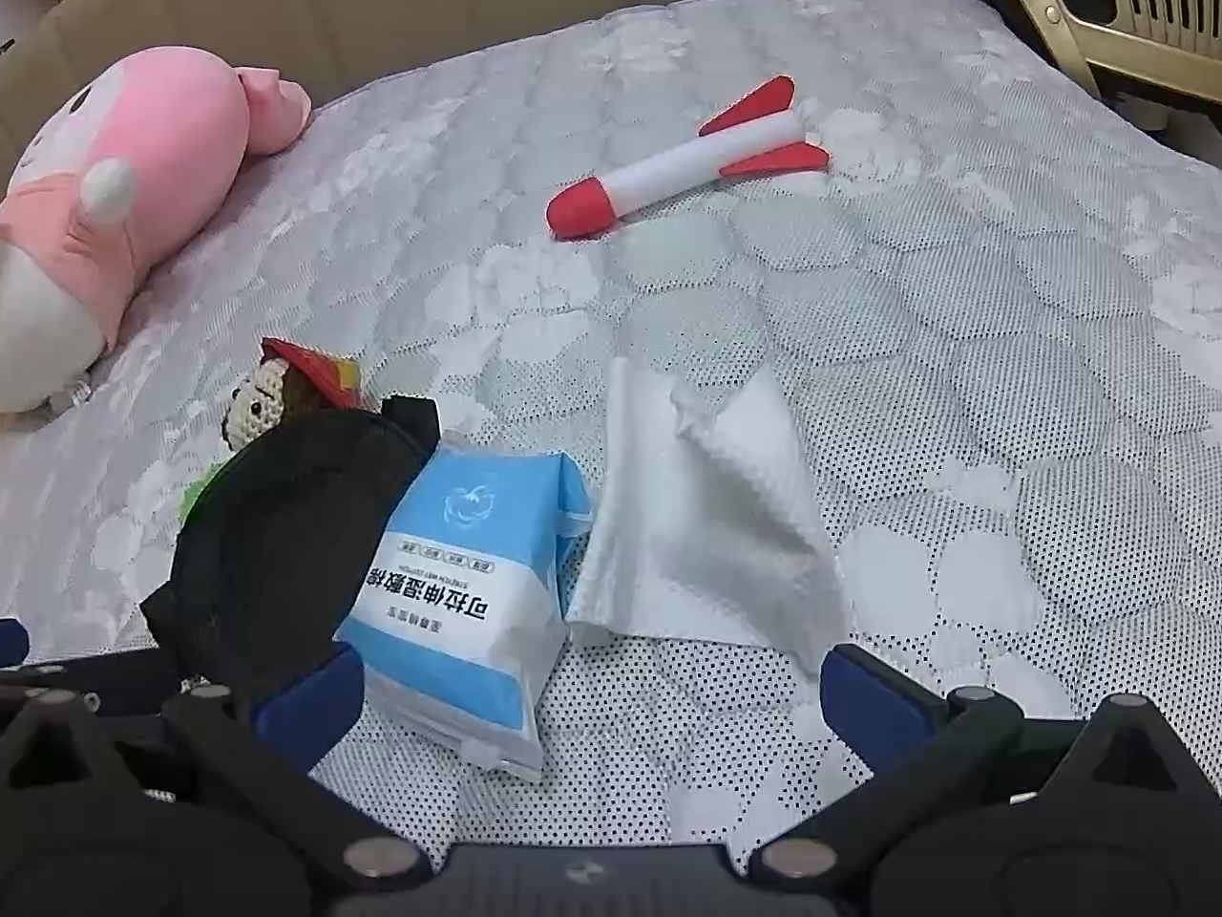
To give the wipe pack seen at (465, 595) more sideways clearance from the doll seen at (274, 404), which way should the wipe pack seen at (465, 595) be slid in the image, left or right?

Right

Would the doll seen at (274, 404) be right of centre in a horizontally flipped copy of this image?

Yes

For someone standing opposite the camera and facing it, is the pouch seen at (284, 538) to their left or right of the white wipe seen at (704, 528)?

Right

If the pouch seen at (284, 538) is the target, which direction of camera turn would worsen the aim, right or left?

Right

